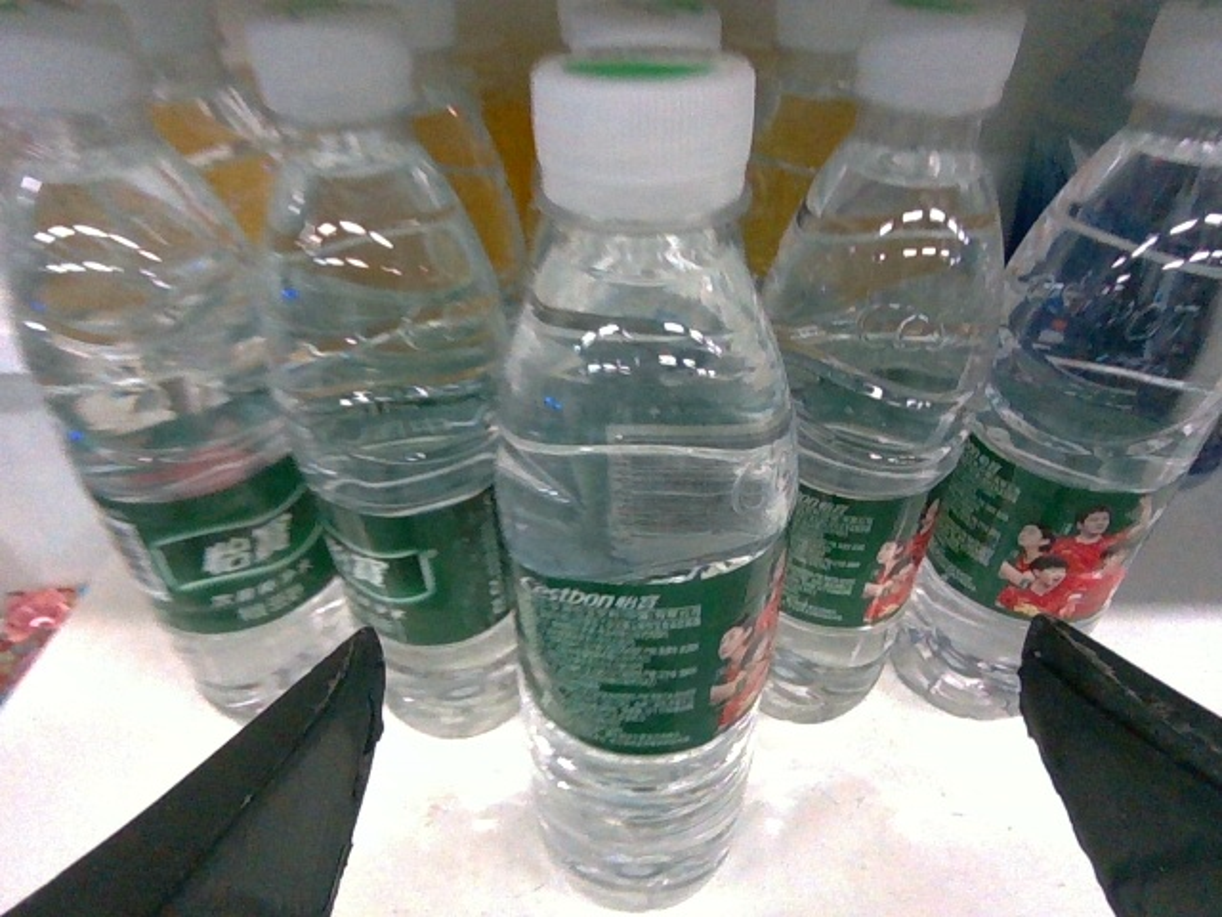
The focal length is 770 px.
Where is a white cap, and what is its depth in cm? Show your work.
Pixel: (642, 138)
Edges: (535, 136), (749, 136)
Span in pixels = 749 - 535 = 214 px
Physical span ≈ 3.0 cm
Depth = focal length × physical span / span in pixels = 770 × 3.0 / 214 = 10.8 cm
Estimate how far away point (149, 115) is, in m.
0.17
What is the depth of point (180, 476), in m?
0.20
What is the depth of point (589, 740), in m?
0.16
